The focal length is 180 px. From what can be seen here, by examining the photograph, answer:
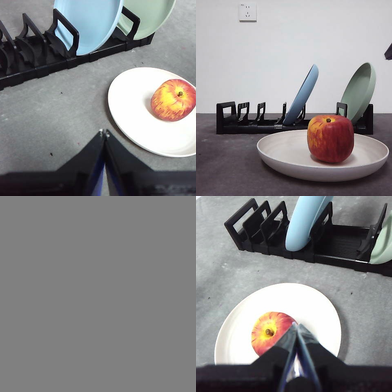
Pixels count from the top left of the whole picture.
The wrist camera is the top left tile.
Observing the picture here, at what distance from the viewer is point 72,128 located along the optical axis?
1.023ft

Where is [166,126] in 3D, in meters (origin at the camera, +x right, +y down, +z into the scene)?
(0.125, 0.052, 0.334)

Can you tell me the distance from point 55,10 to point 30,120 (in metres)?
0.243

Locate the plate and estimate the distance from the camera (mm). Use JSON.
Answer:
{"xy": [134, 110], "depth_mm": 347}

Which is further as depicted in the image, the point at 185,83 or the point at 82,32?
the point at 82,32

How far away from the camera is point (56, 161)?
0.900ft

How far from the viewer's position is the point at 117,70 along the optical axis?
42.3 cm

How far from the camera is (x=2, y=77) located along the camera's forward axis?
0.335 metres

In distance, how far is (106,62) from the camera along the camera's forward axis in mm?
436

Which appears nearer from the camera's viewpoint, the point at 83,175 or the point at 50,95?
the point at 83,175

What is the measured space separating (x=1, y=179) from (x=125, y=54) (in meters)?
0.443

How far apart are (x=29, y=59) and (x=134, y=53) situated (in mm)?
254

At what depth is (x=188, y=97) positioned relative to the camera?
301 millimetres

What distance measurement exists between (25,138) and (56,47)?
0.217m

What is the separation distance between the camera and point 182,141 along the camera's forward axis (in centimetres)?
31.6

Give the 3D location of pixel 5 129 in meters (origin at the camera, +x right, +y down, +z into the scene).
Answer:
(-0.144, 0.049, 0.297)

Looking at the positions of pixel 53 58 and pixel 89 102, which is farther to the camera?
pixel 53 58

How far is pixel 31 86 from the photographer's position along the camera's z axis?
35.9cm
